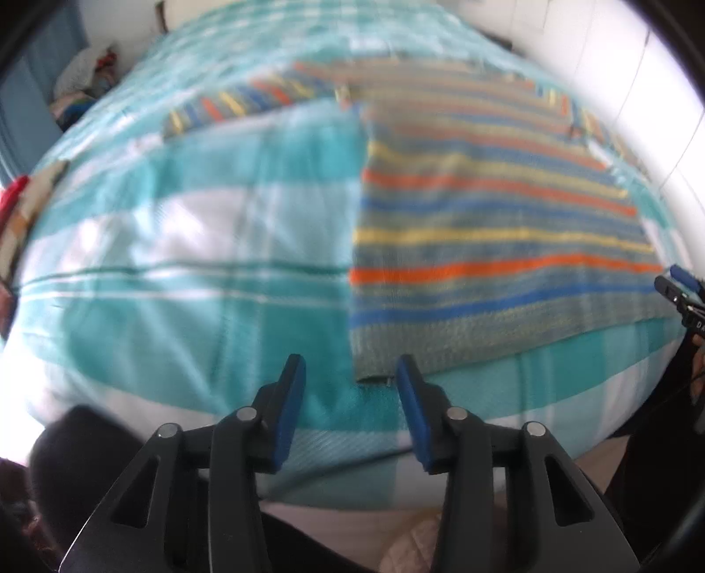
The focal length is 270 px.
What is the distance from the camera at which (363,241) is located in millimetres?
168

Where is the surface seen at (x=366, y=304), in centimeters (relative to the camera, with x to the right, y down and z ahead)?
(1.0, 0.8, 14.9)

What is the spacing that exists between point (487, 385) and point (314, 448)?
96 millimetres

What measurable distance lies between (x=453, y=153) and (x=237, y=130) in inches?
8.80

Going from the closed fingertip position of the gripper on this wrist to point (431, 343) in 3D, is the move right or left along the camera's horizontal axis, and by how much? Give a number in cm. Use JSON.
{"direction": "right", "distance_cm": 4.4}

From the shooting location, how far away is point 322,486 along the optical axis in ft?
0.35

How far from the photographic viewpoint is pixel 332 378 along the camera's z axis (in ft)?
0.43

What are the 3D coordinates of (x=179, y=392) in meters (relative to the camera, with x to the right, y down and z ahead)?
(-0.096, 0.057, 0.124)

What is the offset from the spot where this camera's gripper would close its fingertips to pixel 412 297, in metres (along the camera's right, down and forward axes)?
(0.036, -0.031, 0.019)

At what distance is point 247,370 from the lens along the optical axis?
0.13 metres

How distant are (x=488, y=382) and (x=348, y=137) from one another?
0.23 metres

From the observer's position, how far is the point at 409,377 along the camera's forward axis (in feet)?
0.31

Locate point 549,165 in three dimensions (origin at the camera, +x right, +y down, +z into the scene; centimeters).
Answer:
(21.5, -13.4, 20.9)

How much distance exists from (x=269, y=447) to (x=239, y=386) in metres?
0.07

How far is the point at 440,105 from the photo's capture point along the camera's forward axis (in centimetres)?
25.6

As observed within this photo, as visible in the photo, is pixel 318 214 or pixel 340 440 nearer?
pixel 340 440

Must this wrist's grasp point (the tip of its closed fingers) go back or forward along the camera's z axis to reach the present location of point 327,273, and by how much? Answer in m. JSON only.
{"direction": "forward", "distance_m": 0.028}

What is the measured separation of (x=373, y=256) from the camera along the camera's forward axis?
16.2 centimetres

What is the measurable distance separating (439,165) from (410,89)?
17.5cm

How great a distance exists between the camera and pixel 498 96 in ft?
0.92

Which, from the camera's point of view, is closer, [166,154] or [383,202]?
[383,202]

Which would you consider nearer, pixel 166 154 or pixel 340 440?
pixel 340 440

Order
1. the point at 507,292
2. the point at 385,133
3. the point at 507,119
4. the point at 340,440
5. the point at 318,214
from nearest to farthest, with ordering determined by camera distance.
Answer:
the point at 340,440 → the point at 507,292 → the point at 318,214 → the point at 385,133 → the point at 507,119

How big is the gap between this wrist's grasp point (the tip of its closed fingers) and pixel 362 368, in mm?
9

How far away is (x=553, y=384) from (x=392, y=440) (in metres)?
0.10

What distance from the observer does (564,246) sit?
16.3cm

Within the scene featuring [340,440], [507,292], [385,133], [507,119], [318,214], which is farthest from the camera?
[507,119]
